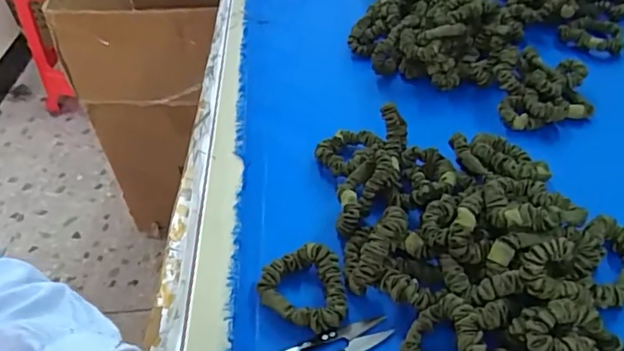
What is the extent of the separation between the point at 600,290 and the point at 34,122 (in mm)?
1781

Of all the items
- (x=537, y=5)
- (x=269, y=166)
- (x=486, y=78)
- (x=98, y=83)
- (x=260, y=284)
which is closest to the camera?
(x=260, y=284)

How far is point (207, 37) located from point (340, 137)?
0.559 meters

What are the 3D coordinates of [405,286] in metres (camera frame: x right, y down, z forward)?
(0.062, 0.073, 0.351)

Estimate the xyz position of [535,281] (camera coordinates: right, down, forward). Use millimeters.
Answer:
(132, 63, 309)

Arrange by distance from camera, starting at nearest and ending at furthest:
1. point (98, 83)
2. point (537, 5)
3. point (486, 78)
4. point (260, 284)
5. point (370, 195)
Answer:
point (260, 284) → point (370, 195) → point (486, 78) → point (537, 5) → point (98, 83)

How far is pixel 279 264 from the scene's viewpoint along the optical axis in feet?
1.250

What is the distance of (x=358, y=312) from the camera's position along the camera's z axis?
370 millimetres

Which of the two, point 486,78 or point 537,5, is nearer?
point 486,78

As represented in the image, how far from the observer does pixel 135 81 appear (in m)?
1.040

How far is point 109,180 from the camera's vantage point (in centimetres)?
149.9

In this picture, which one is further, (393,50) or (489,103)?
(393,50)

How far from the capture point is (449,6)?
0.544m

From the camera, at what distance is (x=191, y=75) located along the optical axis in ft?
3.335

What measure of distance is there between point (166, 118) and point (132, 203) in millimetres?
298

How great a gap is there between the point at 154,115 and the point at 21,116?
35.83 inches

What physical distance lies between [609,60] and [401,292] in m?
0.399

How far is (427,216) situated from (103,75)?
84.8 cm

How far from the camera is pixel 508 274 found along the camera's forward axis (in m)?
0.327

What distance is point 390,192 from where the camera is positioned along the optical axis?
16.89 inches

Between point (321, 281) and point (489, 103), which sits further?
point (489, 103)

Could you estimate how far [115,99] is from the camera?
1.078m

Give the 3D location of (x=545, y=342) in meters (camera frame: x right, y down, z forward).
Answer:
(0.130, 0.093, 0.292)
